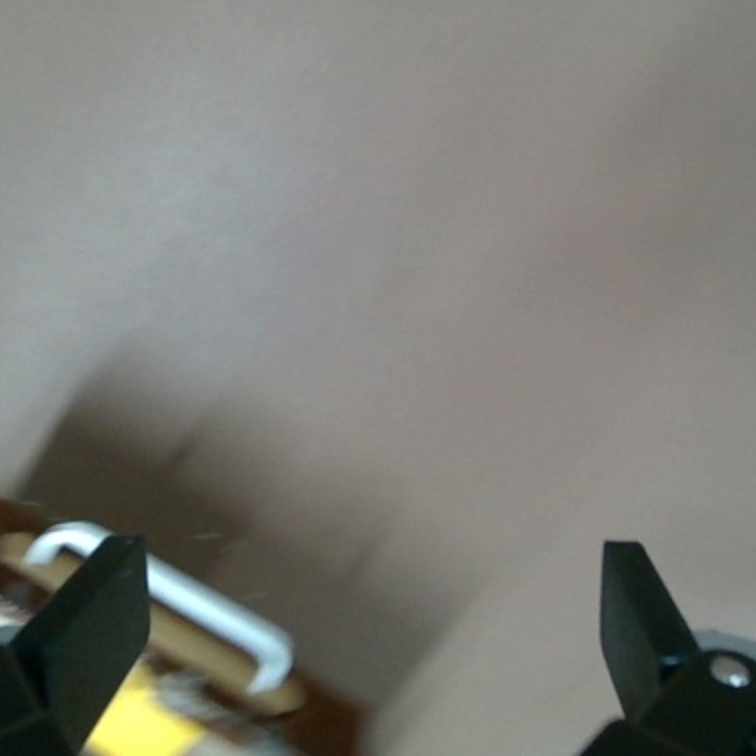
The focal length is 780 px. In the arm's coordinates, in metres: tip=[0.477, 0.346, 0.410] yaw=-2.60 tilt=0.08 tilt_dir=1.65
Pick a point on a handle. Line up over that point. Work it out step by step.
Handle: at (189, 609)
Where the gripper would land: (434, 251)
Gap right in the image ≈ -0.146 m
Gap up in the image ≈ -0.194 m
Image right, in the arm's axes = (cos(yaw), sin(yaw)) = (cos(-2.60), sin(-2.60)) = (-0.857, -0.516)
Image up, in the arm's axes = (-sin(yaw), cos(yaw)) = (0.516, -0.857)
Move = gap right × image right + gap up × image up = -0.146 × (-0.857, -0.516) + (-0.194) × (0.516, -0.857) = (0.025, 0.242) m
Goal = tip + move = (0.477, 0.346) + (0.025, 0.242) = (0.502, 0.588) m
Distance to move = √(0.025² + 0.242²) = 0.243 m
Already lined up (within 0.02 m)? 0.243 ≥ 0.02, so no
